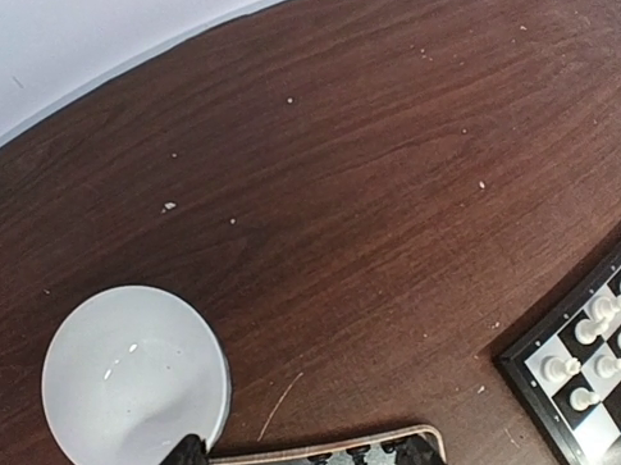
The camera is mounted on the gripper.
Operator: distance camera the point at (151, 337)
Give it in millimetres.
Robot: 266 mm
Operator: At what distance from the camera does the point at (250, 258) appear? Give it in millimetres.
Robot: 314 mm
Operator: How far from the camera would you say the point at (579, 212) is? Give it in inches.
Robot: 12.5 in
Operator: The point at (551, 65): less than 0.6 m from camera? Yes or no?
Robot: yes
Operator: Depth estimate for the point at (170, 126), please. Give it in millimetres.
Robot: 365 mm
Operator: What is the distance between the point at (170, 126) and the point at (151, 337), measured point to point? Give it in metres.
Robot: 0.193 m
